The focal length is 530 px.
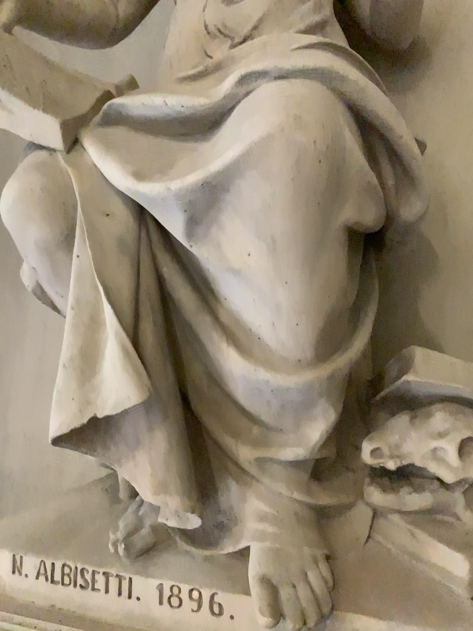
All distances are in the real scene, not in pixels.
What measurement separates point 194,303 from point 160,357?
0.15 m

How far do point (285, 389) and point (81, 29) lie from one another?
1.47 m

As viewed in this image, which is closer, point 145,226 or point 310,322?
point 310,322

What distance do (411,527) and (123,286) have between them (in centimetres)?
91

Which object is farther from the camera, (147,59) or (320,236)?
(147,59)

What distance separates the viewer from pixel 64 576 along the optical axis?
55.4 inches

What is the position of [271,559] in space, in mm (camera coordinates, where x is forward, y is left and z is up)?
(1213, -77, -566)

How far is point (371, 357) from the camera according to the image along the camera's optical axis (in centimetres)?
212

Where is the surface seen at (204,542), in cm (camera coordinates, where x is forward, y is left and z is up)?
(139, 9, -60)

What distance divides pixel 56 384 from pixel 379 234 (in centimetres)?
93

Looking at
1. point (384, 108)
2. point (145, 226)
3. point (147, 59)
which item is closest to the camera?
point (384, 108)

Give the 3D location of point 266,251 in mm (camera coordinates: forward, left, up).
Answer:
(1075, -58, 127)

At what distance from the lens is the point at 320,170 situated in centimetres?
104

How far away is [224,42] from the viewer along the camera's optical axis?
5.39 feet

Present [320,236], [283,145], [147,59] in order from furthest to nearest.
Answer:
[147,59] > [320,236] > [283,145]

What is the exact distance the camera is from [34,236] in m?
1.26

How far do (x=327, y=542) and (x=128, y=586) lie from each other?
1.71 ft

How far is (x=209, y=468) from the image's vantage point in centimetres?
143

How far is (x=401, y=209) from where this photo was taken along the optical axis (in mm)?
1313

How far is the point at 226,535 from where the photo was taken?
136 centimetres

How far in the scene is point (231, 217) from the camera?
1.07m

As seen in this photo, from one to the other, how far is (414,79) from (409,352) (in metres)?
1.34

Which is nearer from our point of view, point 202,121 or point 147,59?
point 202,121
